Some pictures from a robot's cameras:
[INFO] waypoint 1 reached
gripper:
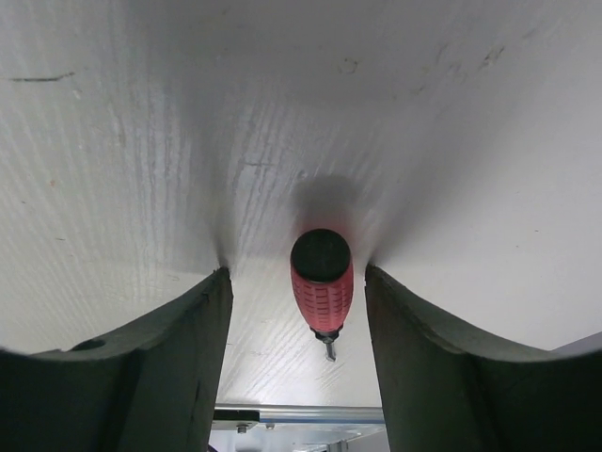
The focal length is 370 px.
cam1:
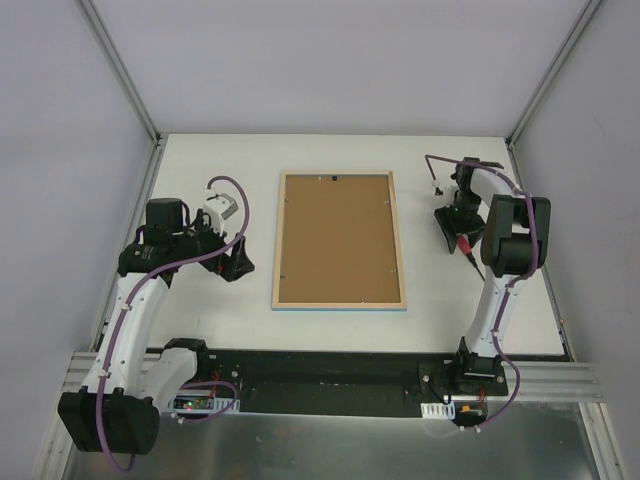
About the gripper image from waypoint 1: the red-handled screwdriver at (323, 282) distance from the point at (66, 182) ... 8.3 cm
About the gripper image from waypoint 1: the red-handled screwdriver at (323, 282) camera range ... 11.8 cm
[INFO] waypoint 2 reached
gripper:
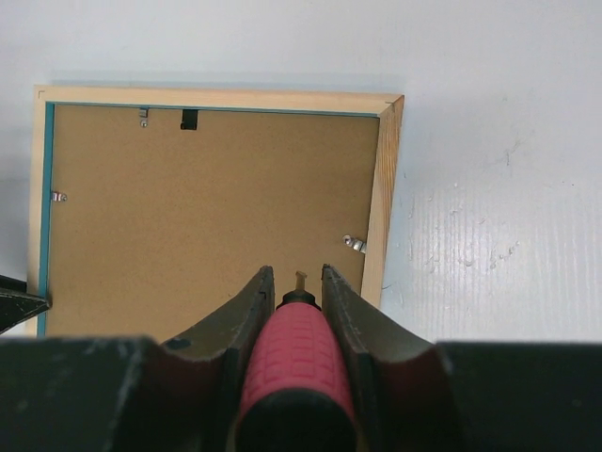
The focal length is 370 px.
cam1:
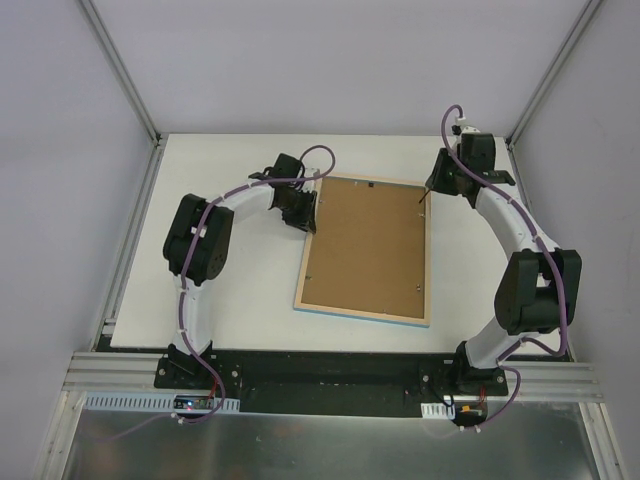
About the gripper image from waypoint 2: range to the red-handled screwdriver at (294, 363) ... 8.1 cm
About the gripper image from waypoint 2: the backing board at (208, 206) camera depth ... 31.8 cm
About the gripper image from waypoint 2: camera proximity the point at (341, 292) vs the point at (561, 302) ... the point at (341, 292)
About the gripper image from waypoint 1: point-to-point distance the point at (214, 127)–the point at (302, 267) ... 5.1 cm
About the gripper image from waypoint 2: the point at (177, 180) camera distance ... 32.4 cm
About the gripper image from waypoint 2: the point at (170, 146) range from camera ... 32.5 cm
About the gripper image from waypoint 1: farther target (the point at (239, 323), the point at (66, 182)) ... the point at (239, 323)
